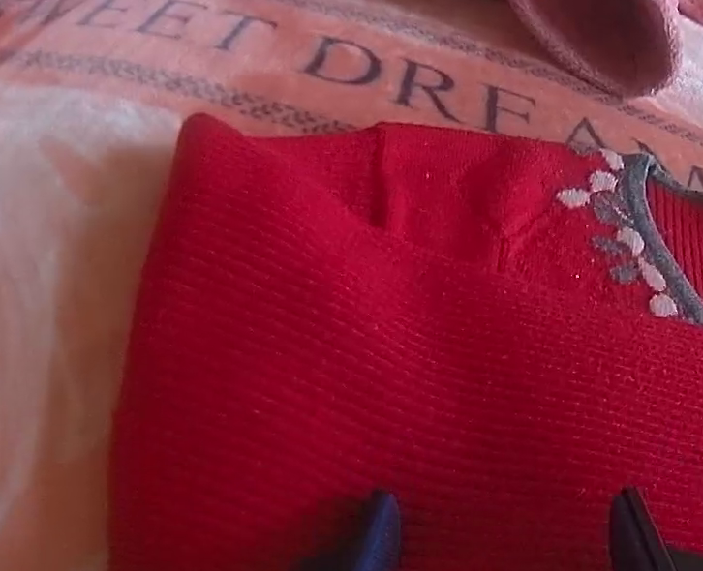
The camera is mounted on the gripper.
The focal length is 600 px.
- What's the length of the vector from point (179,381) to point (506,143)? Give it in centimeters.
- Roughly 16.0 centimeters.
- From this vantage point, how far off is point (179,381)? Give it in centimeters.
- Somewhere near 12.3 centimeters.
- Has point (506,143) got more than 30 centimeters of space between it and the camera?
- no
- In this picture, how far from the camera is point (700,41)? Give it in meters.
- Maybe 0.431 meters.
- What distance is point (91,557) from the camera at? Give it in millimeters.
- 111 millimeters.
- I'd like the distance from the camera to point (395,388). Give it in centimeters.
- Maybe 13.6 centimeters.
